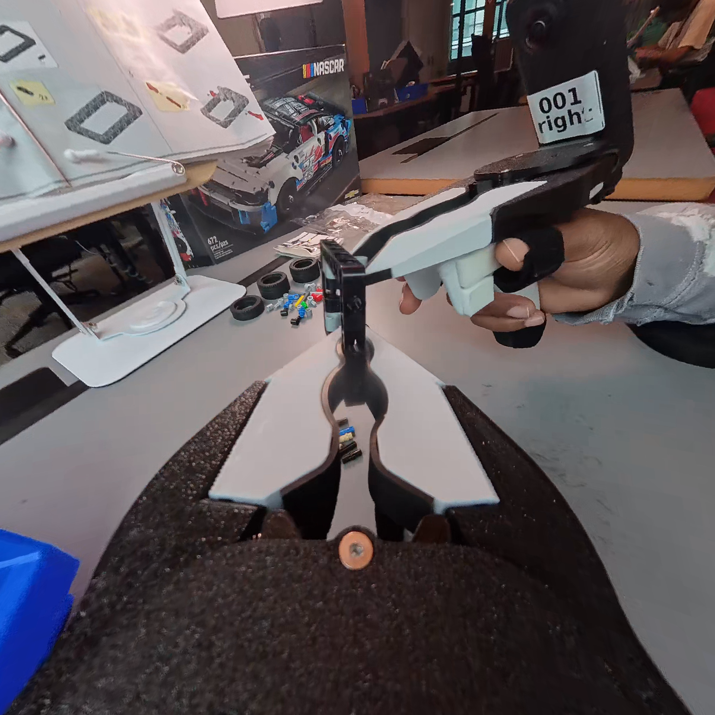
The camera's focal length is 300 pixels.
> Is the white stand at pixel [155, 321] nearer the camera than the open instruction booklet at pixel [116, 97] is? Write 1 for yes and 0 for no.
0
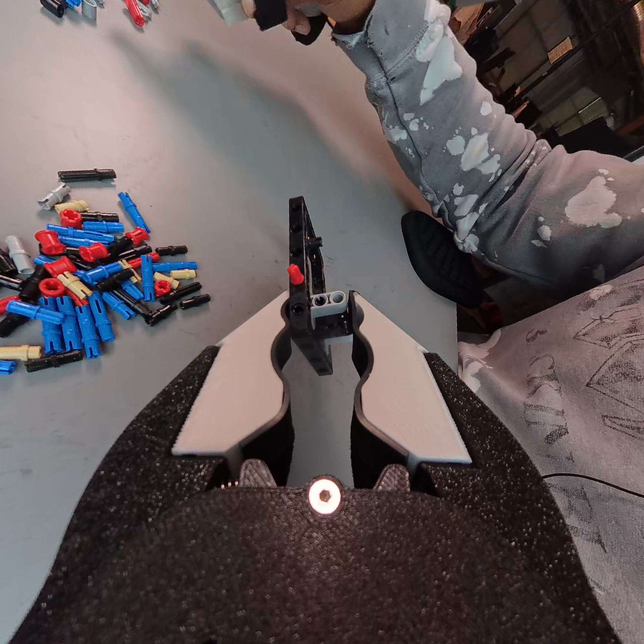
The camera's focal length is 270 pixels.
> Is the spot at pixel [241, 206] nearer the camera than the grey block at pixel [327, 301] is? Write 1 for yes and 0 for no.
0
